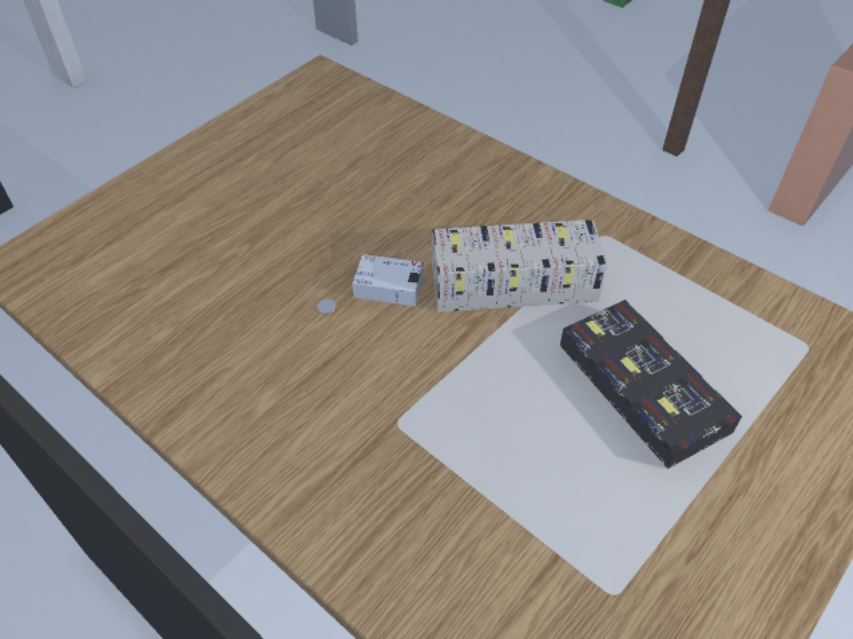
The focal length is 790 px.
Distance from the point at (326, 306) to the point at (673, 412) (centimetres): 44.5
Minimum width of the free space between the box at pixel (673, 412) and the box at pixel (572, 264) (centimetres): 3.5
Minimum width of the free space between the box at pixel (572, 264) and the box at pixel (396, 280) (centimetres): 1.3
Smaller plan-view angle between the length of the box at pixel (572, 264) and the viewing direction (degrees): 85
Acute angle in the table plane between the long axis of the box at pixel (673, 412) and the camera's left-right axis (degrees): 60
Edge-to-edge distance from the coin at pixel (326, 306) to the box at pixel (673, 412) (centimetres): 29.1
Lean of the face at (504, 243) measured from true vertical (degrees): 90
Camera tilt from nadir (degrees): 40
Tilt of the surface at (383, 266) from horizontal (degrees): 0
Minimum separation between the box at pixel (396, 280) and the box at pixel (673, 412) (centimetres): 19.1
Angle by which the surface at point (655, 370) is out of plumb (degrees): 90
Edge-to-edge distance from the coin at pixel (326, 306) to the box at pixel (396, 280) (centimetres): 2.6
